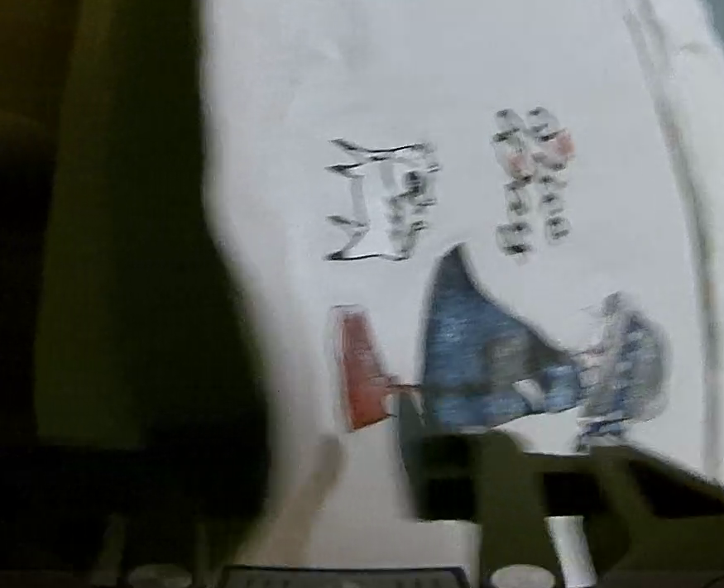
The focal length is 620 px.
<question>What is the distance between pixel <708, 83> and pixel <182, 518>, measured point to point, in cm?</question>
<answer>I get 46.0cm.</answer>
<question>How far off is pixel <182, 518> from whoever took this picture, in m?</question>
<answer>0.066m.</answer>
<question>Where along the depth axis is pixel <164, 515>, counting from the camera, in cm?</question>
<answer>I'd say 6.6cm.</answer>
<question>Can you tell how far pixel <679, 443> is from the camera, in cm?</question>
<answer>That's 27.3cm.</answer>
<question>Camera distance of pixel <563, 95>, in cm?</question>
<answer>26.7cm from the camera.</answer>
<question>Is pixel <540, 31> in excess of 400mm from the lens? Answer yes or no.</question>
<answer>No</answer>
